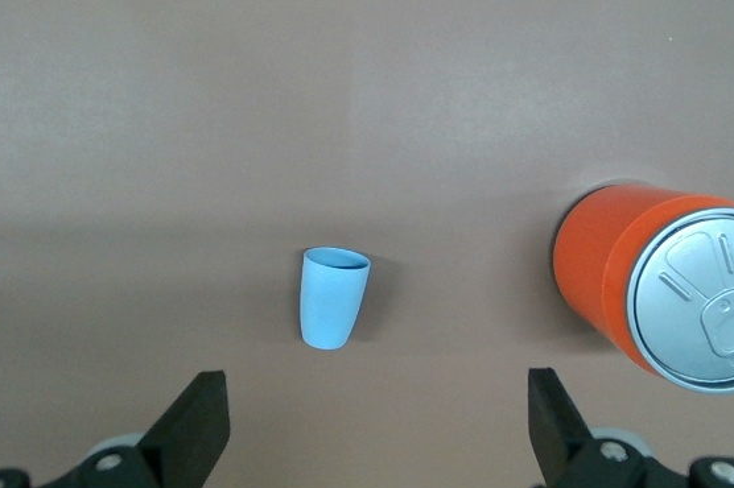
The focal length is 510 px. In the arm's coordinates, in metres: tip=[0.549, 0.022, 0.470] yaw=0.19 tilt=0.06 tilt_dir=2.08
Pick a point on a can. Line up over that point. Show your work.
Can: pixel (689, 278)
Spot straight below the gripper: (407, 217)
Error right in the picture: about 0.249 m
Error up in the picture: about -0.037 m
Picture right, in the arm's axes = (cos(yaw), sin(yaw)) = (cos(0.19), sin(0.19)) = (0.982, 0.189)
Picture up, in the arm's axes = (-sin(yaw), cos(yaw)) = (-0.189, 0.982)
Move = error right * picture right + error up * picture up = 0.249 * (0.982, 0.189) + (-0.037) * (-0.189, 0.982) = (0.252, 0.011) m
Goal = tip + move = (0.549, 0.022) + (0.252, 0.011) = (0.801, 0.033) m
Distance to move = sqrt(0.252^2 + 0.011^2) = 0.252 m
Lined up to begin with (within 0.02 m)? 0.252 >= 0.02, so no
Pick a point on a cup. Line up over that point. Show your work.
Cup: pixel (334, 276)
Spot straight below the gripper: (407, 217)
Error right in the picture: about -0.083 m
Error up in the picture: about -0.058 m
Picture right, in the arm's axes = (cos(yaw), sin(yaw)) = (cos(0.19), sin(0.19)) = (0.982, 0.189)
Picture up, in the arm's axes = (-sin(yaw), cos(yaw)) = (-0.189, 0.982)
Move = error right * picture right + error up * picture up = -0.083 * (0.982, 0.189) + (-0.058) * (-0.189, 0.982) = (-0.071, -0.073) m
Goal = tip + move = (0.549, 0.022) + (-0.071, -0.073) = (0.478, -0.051) m
Distance to move = sqrt((-0.071)^2 + (-0.073)^2) = 0.102 m
Lined up to begin with (within 0.02 m)? 0.102 >= 0.02, so no
